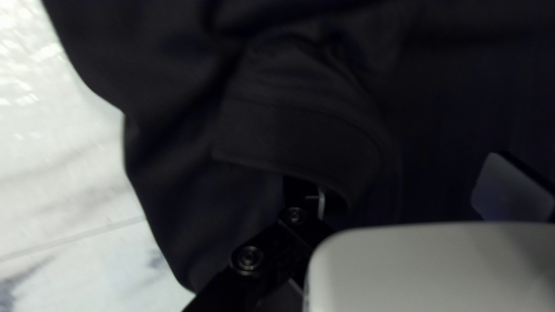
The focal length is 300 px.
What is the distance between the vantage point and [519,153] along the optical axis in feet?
0.693

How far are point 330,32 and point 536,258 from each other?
0.357ft

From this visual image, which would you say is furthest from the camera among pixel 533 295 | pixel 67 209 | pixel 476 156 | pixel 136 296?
pixel 476 156

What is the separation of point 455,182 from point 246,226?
14.6cm

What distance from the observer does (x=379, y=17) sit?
0.137m

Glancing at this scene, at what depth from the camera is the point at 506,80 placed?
18.6 cm

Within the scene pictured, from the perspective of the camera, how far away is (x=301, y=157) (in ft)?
0.424

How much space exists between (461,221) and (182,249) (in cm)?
19.2

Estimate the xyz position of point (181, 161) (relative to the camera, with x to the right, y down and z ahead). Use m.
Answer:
(-0.041, 0.002, 0.143)

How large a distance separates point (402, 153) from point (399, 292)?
13.8 cm

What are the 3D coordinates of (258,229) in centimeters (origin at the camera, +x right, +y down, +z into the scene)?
(-0.6, 3.9, 16.4)

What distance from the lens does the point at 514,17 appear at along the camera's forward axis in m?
0.169

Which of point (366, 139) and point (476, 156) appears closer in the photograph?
point (366, 139)

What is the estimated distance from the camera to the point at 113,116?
0.447 ft

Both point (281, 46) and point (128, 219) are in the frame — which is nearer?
point (281, 46)

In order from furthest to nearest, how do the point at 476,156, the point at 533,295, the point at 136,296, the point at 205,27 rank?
the point at 476,156
the point at 136,296
the point at 205,27
the point at 533,295

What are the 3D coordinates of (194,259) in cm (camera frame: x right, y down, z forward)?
(-4.0, 5.5, 16.3)

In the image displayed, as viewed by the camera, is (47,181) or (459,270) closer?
(459,270)

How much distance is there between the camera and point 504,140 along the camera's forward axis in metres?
0.204

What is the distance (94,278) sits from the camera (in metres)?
0.164

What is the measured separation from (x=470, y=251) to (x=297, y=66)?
3.65 inches

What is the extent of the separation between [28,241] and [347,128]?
0.525 feet

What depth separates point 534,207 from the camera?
0.116 meters
